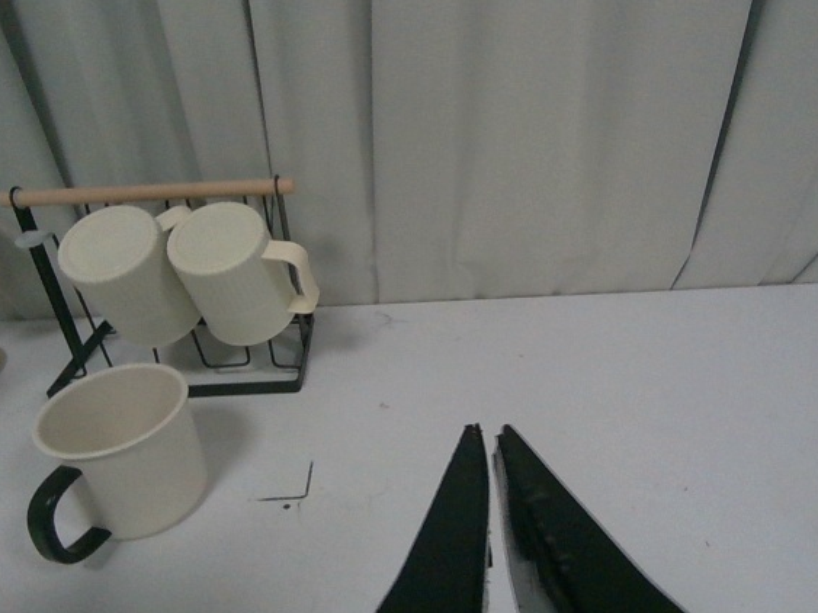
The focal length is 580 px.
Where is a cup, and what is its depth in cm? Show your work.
Pixel: (118, 429)
Endpoints: (89, 377), (126, 539)
Size in the image = √((126 − 89)² + (539 − 377)²) = 166 px
Real size ≈ 11.3 cm
Depth = focal length × real size / size in the image = 580 × 11.3 / 166 = 39.5 cm
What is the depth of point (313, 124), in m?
0.517
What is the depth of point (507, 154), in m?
0.545
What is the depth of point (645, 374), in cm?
53.8
